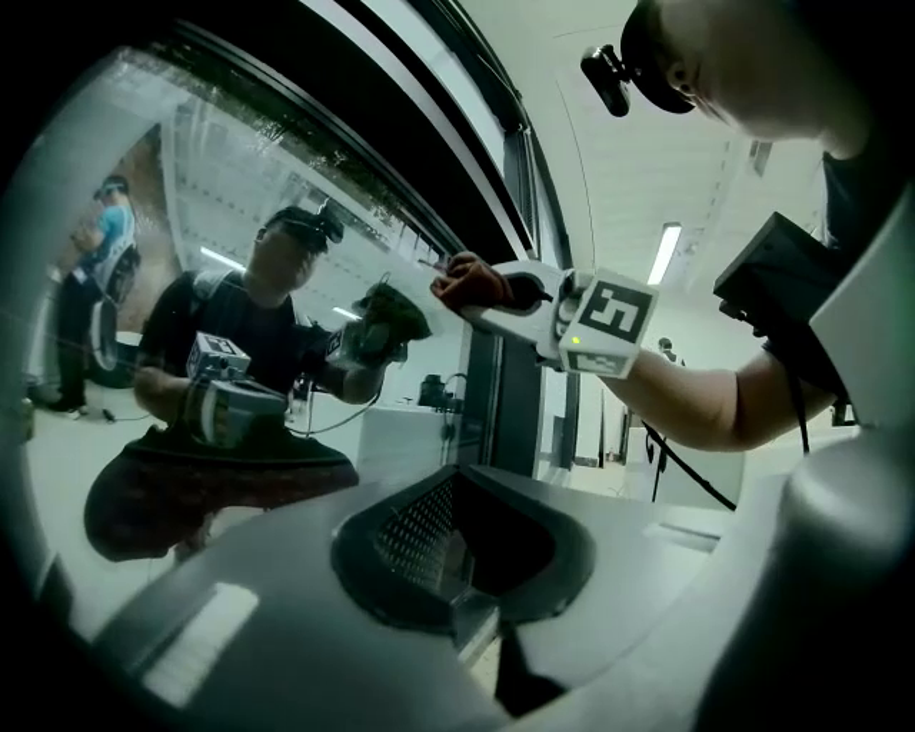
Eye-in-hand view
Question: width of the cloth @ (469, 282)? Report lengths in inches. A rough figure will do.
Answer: Maybe 3 inches.

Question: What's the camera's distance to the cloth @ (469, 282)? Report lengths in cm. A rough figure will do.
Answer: 22 centimetres from the camera.

